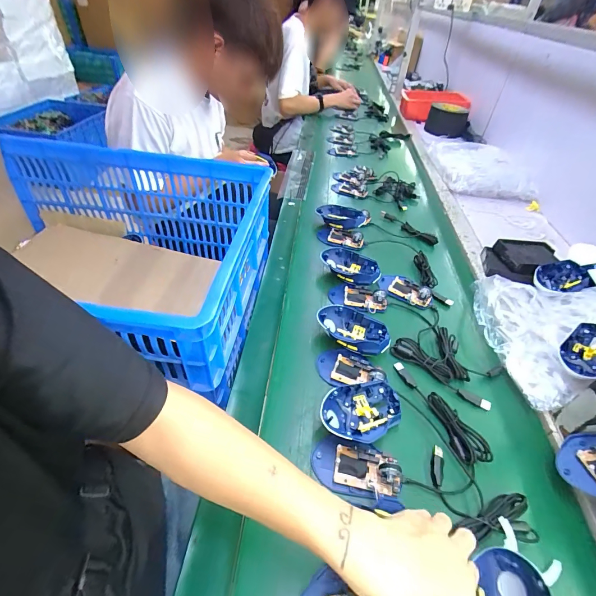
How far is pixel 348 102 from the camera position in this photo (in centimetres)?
150.0

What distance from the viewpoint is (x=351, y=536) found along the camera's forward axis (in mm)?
255

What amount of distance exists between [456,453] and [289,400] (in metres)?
0.229

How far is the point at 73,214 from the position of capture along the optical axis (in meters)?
0.827

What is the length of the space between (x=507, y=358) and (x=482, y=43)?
1628 mm

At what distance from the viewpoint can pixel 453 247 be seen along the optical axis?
0.807 meters

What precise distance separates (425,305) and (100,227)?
802 mm

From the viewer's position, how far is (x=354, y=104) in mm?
1497

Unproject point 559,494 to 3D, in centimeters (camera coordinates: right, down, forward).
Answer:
(33.3, 25.0, 42.2)

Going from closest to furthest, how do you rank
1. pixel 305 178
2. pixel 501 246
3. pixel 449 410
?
pixel 449 410 < pixel 501 246 < pixel 305 178

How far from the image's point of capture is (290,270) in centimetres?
67.3

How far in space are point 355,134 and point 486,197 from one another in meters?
0.558

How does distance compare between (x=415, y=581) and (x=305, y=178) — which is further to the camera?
(x=305, y=178)

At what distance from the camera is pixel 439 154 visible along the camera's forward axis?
3.827 feet

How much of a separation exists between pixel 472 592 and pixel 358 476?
144 millimetres

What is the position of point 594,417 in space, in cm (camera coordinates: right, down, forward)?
(36.8, 14.8, 41.2)

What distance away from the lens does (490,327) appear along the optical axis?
0.561 metres

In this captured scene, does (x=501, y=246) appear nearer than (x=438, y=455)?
No

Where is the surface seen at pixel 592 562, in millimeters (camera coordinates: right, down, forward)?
(333, 299, 374)

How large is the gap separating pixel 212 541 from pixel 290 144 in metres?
1.585

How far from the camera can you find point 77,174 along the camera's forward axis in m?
0.759

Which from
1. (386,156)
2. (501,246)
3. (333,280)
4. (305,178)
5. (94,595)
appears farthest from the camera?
(386,156)

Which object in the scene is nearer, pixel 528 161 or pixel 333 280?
pixel 333 280
